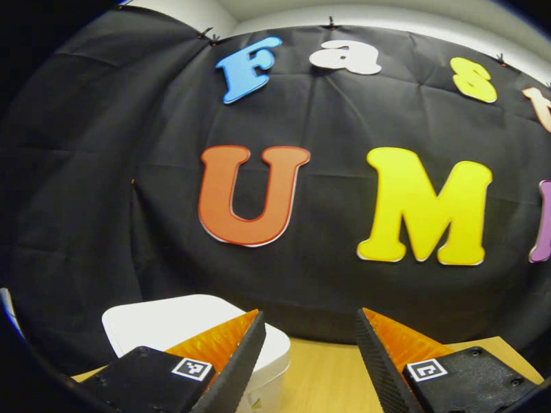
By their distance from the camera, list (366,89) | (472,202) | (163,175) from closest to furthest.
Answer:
(472,202), (366,89), (163,175)

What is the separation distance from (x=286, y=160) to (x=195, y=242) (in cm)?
35.0

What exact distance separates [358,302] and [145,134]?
0.866 m

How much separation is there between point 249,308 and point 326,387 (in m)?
0.312

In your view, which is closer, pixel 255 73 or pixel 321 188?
pixel 321 188

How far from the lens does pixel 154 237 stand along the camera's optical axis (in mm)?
628

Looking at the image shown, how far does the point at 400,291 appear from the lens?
16.05 inches

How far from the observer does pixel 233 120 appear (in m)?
0.620

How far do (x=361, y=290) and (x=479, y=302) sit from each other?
0.329 m

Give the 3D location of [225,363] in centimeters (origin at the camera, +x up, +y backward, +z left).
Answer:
(-7.8, -7.4, 2.7)

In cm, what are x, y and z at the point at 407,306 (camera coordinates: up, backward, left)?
(-26.8, -39.8, -30.2)

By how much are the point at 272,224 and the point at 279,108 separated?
1.215 feet

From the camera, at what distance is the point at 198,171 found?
61.4 cm

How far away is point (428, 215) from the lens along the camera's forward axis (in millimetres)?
401

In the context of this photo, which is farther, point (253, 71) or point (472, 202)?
point (253, 71)

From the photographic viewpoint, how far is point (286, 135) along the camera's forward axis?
0.555 metres

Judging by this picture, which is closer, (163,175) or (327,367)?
(327,367)

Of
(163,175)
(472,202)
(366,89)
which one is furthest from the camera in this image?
(163,175)

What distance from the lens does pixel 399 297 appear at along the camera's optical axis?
407mm

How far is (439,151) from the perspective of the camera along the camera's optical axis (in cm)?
40.9

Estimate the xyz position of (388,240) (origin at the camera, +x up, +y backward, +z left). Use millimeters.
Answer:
(-83, -430, -244)

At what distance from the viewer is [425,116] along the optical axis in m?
0.430

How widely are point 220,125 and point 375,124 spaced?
17.62 inches
